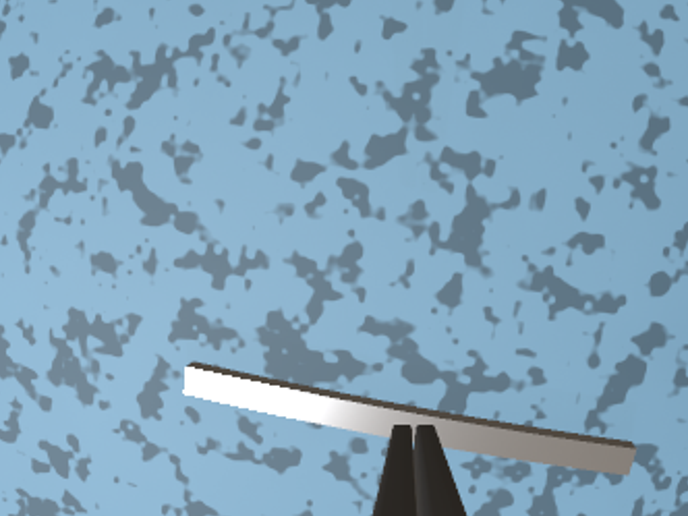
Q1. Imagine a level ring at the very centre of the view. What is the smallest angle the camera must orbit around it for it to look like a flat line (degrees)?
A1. 79°

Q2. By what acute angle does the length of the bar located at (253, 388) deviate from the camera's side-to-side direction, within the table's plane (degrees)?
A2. 9°

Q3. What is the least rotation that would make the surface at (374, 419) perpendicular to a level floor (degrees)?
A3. 89°

